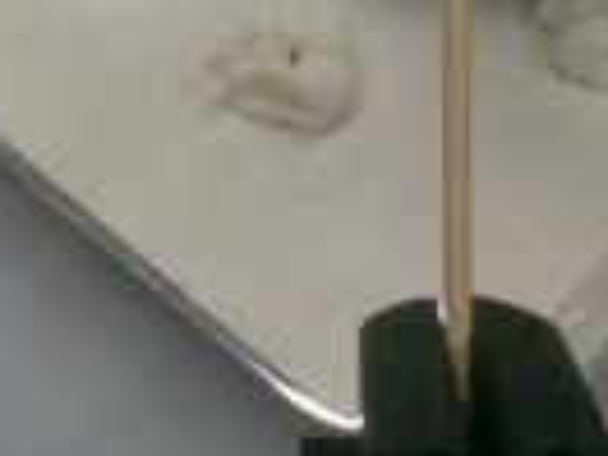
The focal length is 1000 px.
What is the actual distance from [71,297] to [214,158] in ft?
0.117

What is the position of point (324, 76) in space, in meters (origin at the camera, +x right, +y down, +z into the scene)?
(0.004, -0.026, 0.176)

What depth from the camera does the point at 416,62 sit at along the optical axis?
0.195 m

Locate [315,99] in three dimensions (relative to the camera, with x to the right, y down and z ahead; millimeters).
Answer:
(2, -22, 176)

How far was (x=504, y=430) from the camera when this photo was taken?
0.077 m

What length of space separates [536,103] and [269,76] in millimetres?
52

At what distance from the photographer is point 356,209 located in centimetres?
17.3

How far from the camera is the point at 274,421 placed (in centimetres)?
15.1

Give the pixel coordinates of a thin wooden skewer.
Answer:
(453, 122)

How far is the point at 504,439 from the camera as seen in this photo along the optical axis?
0.077m

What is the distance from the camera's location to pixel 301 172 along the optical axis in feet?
0.583

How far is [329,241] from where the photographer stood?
169 mm

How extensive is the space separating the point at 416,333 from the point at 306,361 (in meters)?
0.063

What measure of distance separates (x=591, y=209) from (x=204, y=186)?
0.223ft

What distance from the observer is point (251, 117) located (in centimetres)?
18.4
